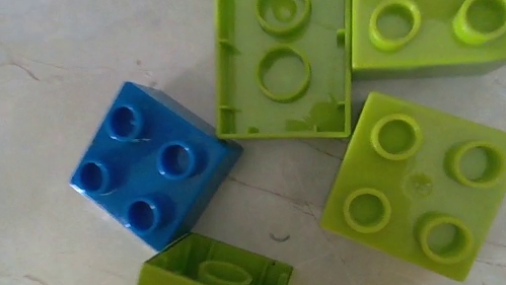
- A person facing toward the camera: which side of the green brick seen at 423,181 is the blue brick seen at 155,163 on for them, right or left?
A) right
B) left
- A
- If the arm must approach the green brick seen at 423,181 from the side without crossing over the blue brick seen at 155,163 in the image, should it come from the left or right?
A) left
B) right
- B
